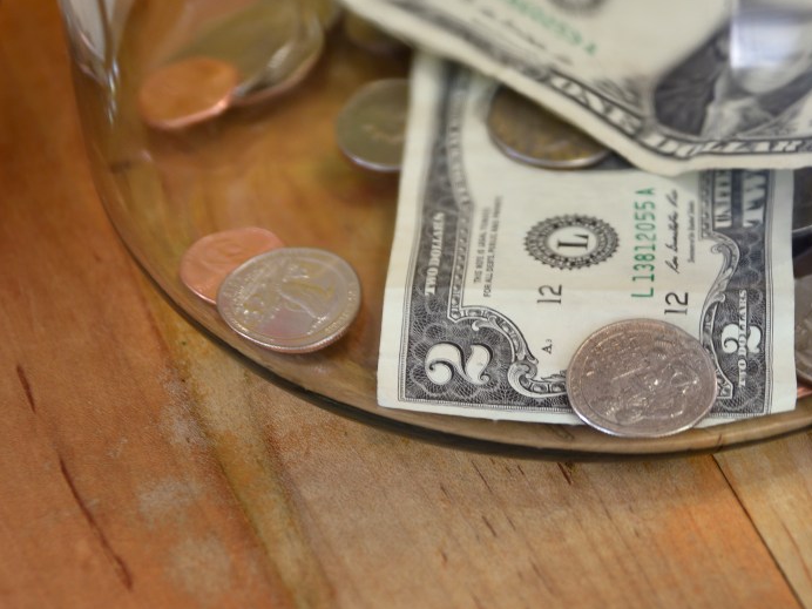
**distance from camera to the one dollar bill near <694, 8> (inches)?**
13.9

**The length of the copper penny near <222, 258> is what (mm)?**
16

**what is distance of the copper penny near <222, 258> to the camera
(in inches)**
12.3

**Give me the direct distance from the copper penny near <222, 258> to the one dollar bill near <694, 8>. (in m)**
0.098

